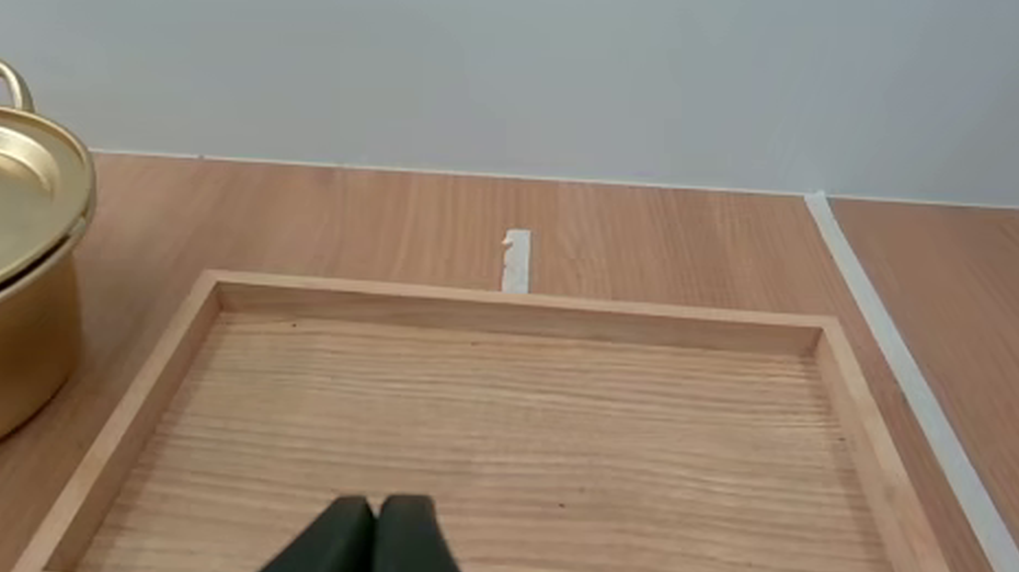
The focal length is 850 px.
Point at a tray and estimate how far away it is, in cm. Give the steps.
Position in the image: (678, 502)
Edge pixels: (88, 454), (932, 533)
Span in pixels = √((932 - 88)² + (533 - 454)²) = 848 px
Actual span ≈ 25.9 cm
Distance from the camera = focal length × actual span / span in pixels = 850 × 25.9 / 848 = 26.0 cm
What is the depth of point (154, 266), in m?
0.400
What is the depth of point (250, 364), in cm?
32.8
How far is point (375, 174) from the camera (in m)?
0.483
